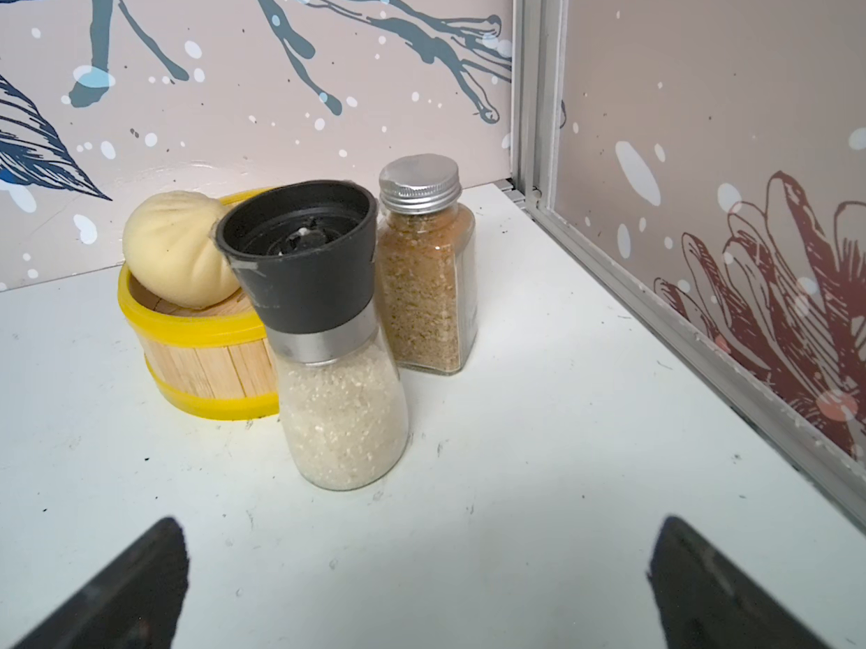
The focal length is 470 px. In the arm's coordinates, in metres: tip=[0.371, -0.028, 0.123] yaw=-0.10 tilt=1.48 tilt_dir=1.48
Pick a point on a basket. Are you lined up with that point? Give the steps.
Basket: at (205, 351)
Spot straight below the gripper: below the image
Gap right in the image ≈ -0.115 m
Gap up in the image ≈ 0.134 m
Image right, in the arm's axes = (cos(yaw), sin(yaw)) = (cos(-0.10), sin(-0.10)) = (0.995, -0.100)
Image up, in the arm's axes = (-sin(yaw), cos(yaw)) = (0.100, 0.995)
Move = gap right × image right + gap up × image up = -0.115 × (0.995, -0.100) + 0.134 × (0.100, 0.995) = (-0.101, 0.145) m
Goal = tip + move = (0.371, -0.028) + (-0.101, 0.145) = (0.270, 0.117) m
Distance to move = √((-0.101)² + 0.145²) = 0.177 m
Lined up (within 0.02 m)? 0.177 ≥ 0.02, so no
